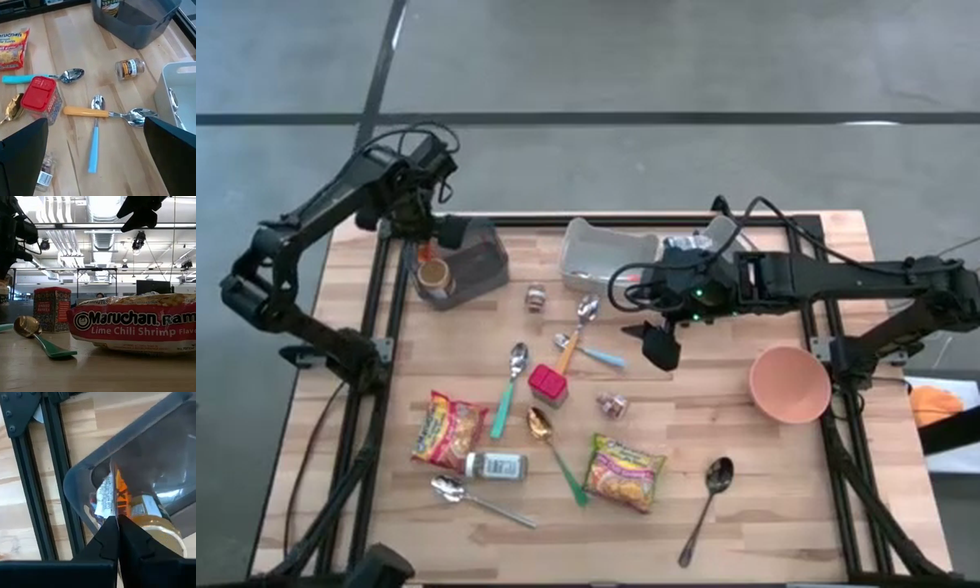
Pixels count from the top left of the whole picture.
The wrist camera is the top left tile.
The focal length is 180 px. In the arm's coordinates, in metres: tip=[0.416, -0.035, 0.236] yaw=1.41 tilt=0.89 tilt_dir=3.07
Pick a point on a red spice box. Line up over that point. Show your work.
Red spice box: at (41, 95)
Going straight down, the gripper lands at: (104, 175)
Offset right in the image ≈ -0.102 m
Offset up in the image ≈ 0.119 m
Image right, in the arm's axes = (cos(yaw), sin(yaw)) = (cos(1.41), sin(1.41)) = (0.160, 0.987)
Image up, in the arm's axes = (-sin(yaw), cos(yaw)) = (-0.987, 0.160)
Move = offset right · image right + offset up · image up = -0.102 · (0.160, 0.987) + 0.119 · (-0.987, 0.160) = (-0.134, -0.082) m
New position = tip + move = (0.416, -0.035) + (-0.134, -0.082) = (0.282, -0.117) m
Length of the move = √((-0.134)² + (-0.082)²) = 0.157 m
Lined up before the move (within 0.02 m)? 0.157 ≥ 0.02, so no
